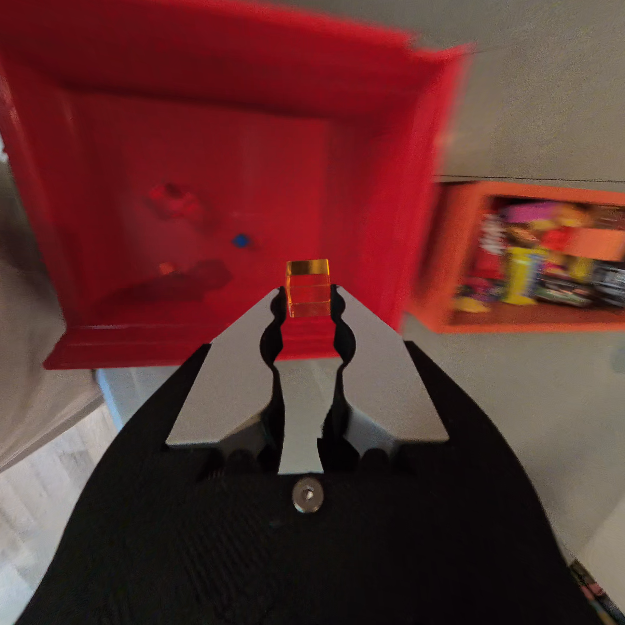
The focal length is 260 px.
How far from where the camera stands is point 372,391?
7.6cm

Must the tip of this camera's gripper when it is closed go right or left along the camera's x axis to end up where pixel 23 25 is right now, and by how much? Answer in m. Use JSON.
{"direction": "left", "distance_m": 0.160}

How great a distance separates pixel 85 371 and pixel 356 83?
0.385 metres

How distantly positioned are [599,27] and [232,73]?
0.342m

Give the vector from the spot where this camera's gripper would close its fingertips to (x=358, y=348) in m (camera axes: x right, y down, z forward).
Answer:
(0.018, 0.026, -0.062)

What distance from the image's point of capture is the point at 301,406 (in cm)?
38.2

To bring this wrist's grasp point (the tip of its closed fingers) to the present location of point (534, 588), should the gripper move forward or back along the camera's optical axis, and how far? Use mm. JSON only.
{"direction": "back", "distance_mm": 114}

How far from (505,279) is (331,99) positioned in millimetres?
258

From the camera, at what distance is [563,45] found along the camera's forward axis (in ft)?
0.802

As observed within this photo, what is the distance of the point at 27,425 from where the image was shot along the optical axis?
0.849 feet

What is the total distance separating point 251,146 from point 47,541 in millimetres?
2960

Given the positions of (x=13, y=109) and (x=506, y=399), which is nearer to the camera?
(x=13, y=109)

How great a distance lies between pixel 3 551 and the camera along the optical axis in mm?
1791

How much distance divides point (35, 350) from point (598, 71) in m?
0.606

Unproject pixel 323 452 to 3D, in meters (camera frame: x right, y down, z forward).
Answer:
(0.017, 0.223, 0.417)

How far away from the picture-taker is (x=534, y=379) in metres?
0.433

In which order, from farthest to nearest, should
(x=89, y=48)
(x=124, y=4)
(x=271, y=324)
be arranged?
(x=89, y=48) > (x=124, y=4) > (x=271, y=324)

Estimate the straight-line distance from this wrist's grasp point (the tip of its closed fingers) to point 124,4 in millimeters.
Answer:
167

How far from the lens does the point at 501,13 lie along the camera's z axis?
22.8cm

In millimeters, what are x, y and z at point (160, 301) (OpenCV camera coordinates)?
(-166, -12, 286)

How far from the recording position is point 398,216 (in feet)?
0.700

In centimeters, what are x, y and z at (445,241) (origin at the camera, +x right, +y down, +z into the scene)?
(11.3, -6.0, 22.3)

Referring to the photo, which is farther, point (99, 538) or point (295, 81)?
point (295, 81)

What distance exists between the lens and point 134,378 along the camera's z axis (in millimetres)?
324

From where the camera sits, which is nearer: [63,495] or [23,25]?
[23,25]

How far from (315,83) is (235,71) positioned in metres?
0.054

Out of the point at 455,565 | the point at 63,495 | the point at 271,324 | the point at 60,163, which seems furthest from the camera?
the point at 63,495
